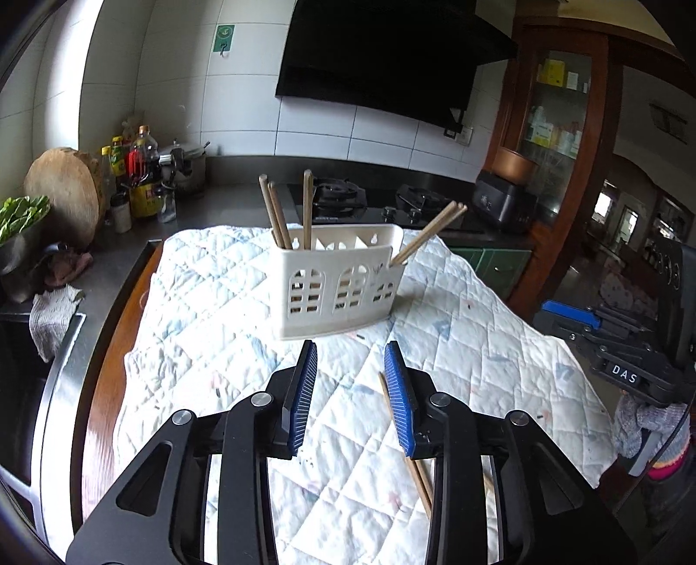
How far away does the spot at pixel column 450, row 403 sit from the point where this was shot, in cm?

7.5cm

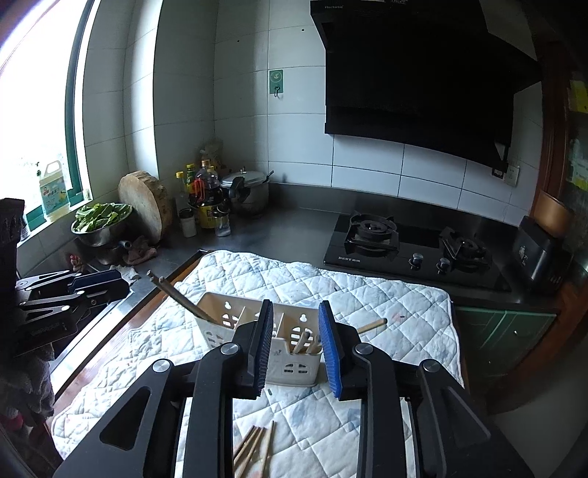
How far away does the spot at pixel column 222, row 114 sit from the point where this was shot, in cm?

102.7cm

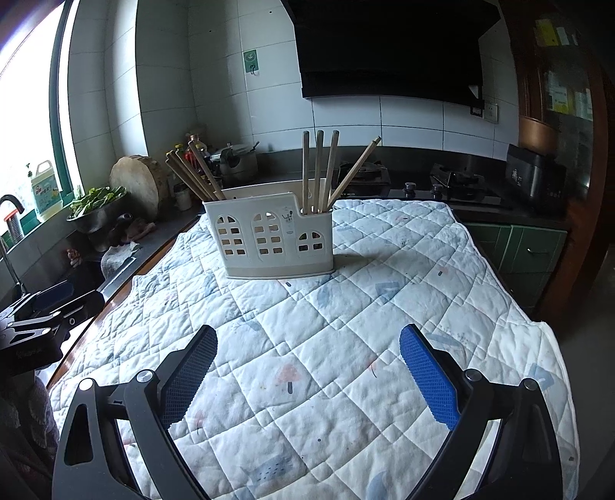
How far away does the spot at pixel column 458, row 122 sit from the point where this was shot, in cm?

85.7cm

